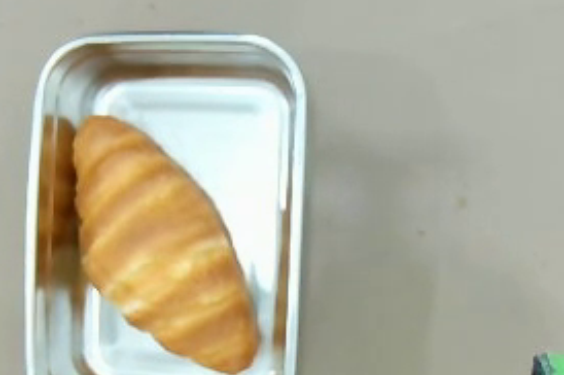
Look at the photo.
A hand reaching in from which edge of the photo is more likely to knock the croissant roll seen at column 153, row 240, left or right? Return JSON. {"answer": "left"}
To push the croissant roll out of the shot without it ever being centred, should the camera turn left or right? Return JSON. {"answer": "right"}
